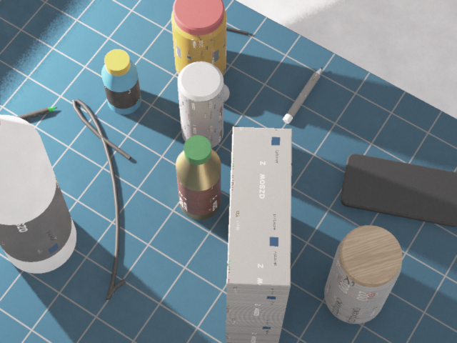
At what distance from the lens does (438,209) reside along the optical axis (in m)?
1.145

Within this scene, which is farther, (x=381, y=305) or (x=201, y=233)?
(x=201, y=233)

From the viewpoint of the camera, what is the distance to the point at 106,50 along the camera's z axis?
124.9cm

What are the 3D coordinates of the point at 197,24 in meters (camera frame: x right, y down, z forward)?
(-0.037, -0.173, 1.107)

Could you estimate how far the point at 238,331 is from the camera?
103.5cm

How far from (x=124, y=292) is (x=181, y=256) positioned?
8.0 centimetres

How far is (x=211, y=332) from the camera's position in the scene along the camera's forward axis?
1.087 meters

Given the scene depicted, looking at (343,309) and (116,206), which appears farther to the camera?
(116,206)

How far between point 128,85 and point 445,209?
416 millimetres

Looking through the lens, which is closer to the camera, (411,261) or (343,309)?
(343,309)

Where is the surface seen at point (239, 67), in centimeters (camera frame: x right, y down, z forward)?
(1.5, -13.7, 123.9)

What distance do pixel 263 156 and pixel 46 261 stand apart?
31.1 centimetres

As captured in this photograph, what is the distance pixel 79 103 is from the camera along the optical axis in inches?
47.63

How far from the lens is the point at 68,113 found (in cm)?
120.8

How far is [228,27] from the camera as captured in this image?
49.59 inches

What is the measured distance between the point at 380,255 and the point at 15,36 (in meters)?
0.592

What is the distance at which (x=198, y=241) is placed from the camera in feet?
3.722
